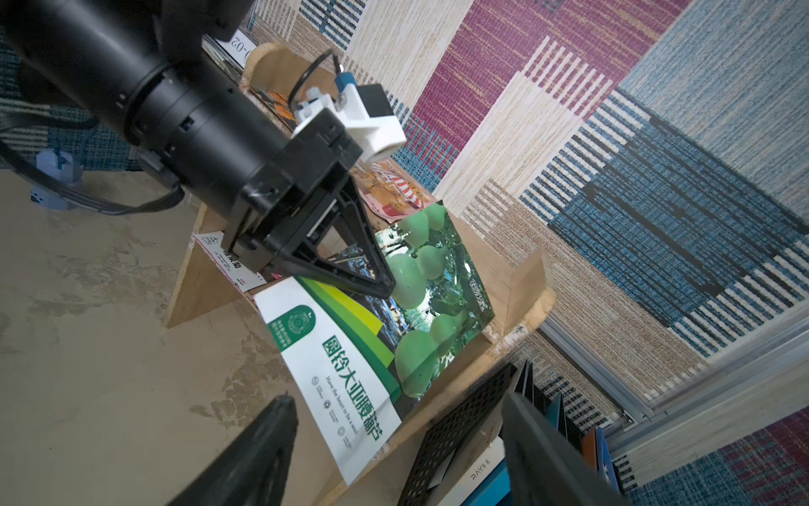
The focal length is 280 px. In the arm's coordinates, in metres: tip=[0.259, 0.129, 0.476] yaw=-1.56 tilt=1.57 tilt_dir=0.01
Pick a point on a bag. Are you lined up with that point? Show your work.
Bag: pixel (372, 341)
Going straight down, the gripper lands: below the image
Gap right in the image: about 0.010 m
Gap up in the image: about 0.080 m
Image right, in the arm's axes = (cos(yaw), sin(yaw)) = (cos(-1.56), sin(-1.56)) = (0.011, -1.000)
Image up, in the arm's axes = (-sin(yaw), cos(yaw)) = (1.000, 0.011)
Move = gap right * image right + gap up * image up = 0.010 * (0.011, -1.000) + 0.080 * (1.000, 0.011) = (0.080, -0.009) m
New position = tip + move = (0.259, 0.129) + (0.080, -0.009) = (0.339, 0.120) m
Length of the move = sqrt(0.080^2 + (-0.009)^2) = 0.081 m
Lined up (within 0.02 m)? 0.081 >= 0.02, so no
